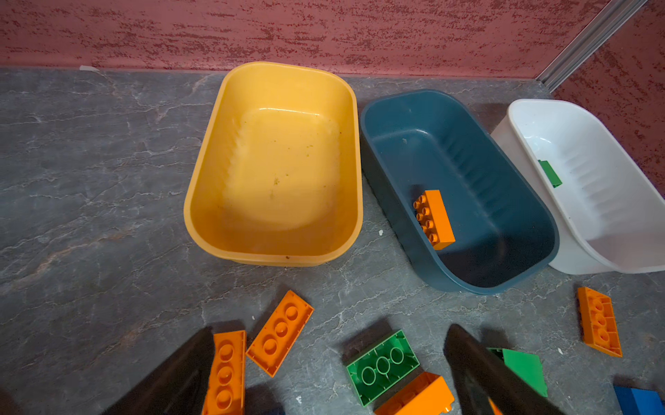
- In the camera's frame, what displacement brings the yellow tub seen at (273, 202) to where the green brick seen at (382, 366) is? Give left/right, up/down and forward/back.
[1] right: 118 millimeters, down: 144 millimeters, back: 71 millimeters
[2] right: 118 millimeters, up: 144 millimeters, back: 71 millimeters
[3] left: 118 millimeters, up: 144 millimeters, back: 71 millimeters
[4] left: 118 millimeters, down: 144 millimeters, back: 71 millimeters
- [1]
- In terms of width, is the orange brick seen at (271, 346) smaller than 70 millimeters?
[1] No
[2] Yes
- [2]
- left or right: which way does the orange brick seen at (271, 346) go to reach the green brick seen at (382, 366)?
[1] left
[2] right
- [2]
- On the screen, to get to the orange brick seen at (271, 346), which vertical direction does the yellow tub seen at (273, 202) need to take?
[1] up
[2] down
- [2]
